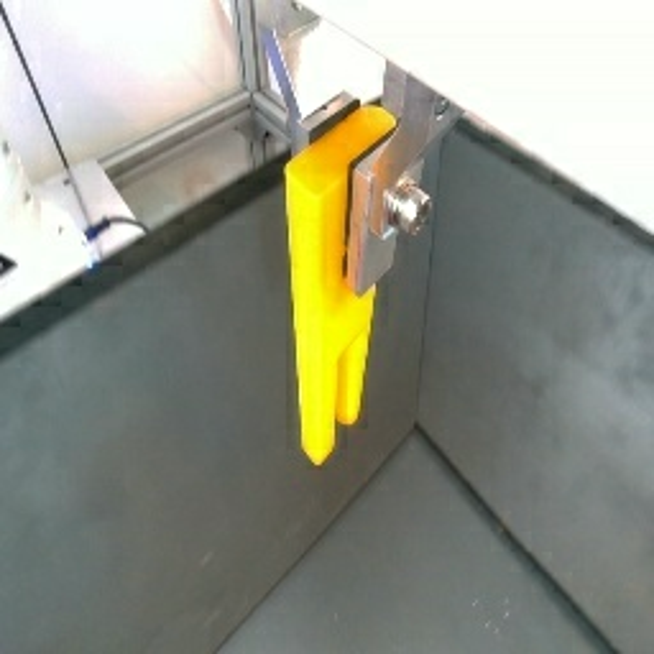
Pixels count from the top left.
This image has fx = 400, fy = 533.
(1) Depth to the spot at pixel [254, 453], please. Measure in centimeters. Answer in a sentence.
Solution: From the lens, the spot at pixel [254, 453] is about 30.7 centimeters away.
(2) Depth to the spot at pixel [180, 300], please. Measure in centimeters. Answer in a sentence.
Solution: From the lens, the spot at pixel [180, 300] is about 28.0 centimeters away.
(3) Depth to the spot at pixel [70, 162], please. Measure in centimeters. Answer in a sentence.
Solution: From the lens, the spot at pixel [70, 162] is about 68.6 centimeters away.
(4) Depth to the spot at pixel [182, 187], please. Measure in centimeters. Answer in a sentence.
Solution: From the lens, the spot at pixel [182, 187] is about 81.2 centimeters away.
(5) Depth to the spot at pixel [476, 532], please. Measure in centimeters. Answer in a sentence.
Solution: From the lens, the spot at pixel [476, 532] is about 34.5 centimeters away.
